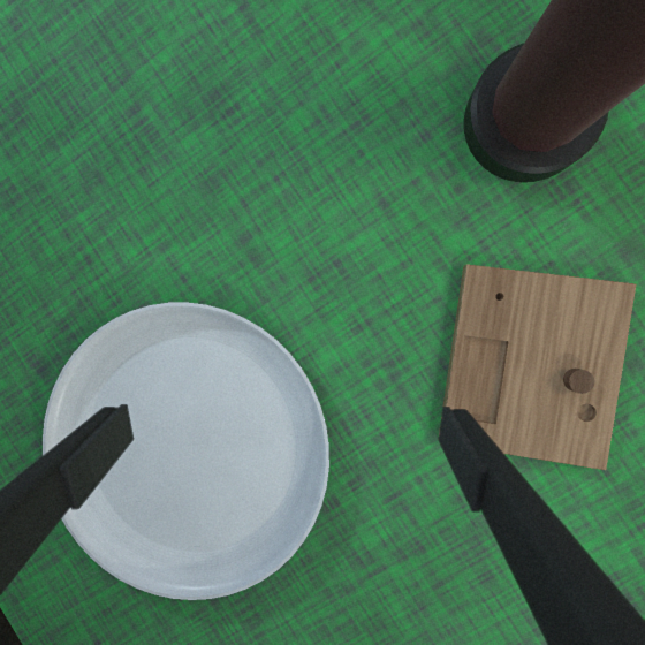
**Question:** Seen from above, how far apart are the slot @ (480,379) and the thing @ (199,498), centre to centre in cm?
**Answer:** 23.1

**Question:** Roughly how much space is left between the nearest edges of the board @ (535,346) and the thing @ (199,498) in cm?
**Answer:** 8.2

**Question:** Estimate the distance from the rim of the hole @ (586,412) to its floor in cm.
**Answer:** 0.4

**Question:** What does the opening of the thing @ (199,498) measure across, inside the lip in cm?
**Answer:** 22.4

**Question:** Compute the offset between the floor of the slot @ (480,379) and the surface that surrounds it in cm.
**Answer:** 0.4

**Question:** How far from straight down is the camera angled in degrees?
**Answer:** 6

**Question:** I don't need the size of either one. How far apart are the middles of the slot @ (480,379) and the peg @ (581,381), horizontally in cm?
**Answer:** 6.5

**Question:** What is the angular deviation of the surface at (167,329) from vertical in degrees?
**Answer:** 73

